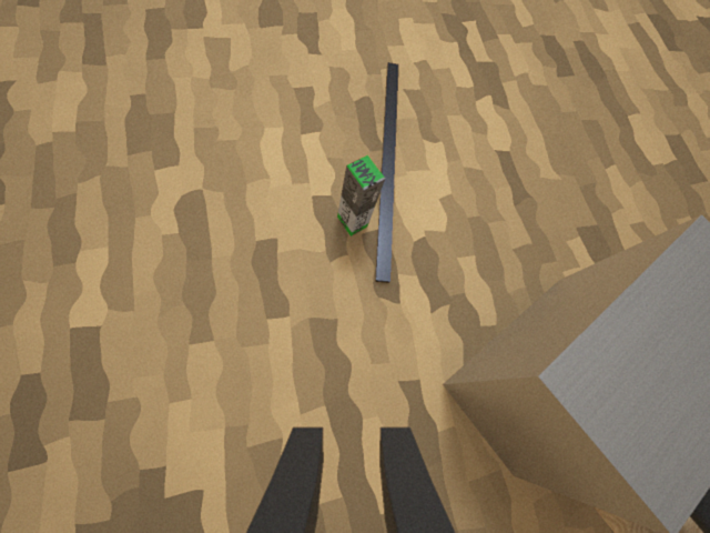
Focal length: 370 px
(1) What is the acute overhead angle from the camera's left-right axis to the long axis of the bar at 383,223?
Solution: 86 deg.
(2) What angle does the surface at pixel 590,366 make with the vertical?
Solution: 90 deg.
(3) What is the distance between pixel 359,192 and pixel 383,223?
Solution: 6 centimeters.
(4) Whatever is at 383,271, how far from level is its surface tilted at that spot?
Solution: 2 deg.
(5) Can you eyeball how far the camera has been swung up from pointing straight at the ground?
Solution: 21 deg.
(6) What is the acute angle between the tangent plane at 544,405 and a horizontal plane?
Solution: 90 deg.
